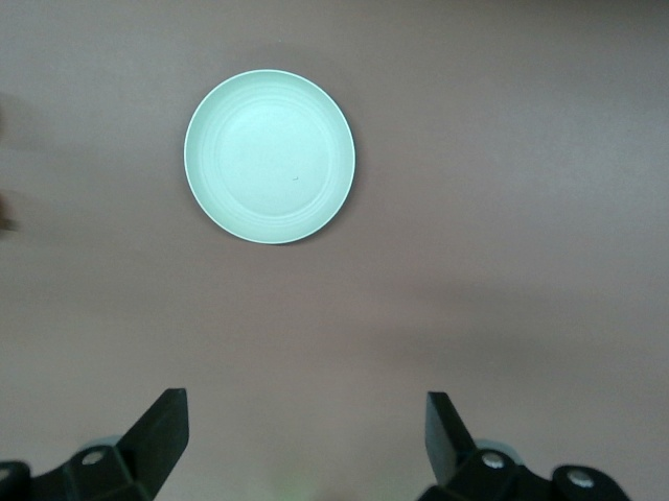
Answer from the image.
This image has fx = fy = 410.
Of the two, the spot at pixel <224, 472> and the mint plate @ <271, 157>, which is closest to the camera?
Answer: the mint plate @ <271, 157>
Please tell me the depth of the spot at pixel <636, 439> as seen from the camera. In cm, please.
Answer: around 63.9 cm
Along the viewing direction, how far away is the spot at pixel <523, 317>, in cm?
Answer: around 60.0 cm
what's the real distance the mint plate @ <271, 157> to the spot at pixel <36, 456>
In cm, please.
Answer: around 61.2 cm
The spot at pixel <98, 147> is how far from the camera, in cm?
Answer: around 55.7 cm
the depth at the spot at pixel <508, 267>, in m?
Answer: around 0.587 m
